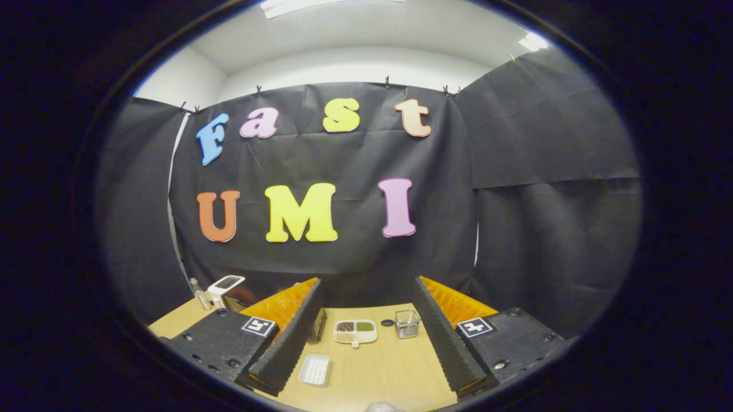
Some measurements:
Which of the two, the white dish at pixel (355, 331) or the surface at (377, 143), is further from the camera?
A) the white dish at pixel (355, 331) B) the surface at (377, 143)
B
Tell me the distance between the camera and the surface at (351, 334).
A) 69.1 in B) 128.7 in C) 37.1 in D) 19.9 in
D
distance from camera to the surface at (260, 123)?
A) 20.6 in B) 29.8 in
B
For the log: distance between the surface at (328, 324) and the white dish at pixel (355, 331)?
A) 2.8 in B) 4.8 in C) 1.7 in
B
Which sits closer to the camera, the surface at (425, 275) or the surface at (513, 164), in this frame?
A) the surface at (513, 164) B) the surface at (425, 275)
A
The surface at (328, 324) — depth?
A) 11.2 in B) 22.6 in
B
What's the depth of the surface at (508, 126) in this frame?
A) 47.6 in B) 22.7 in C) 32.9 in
B
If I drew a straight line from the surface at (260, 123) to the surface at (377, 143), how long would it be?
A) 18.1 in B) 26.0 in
B
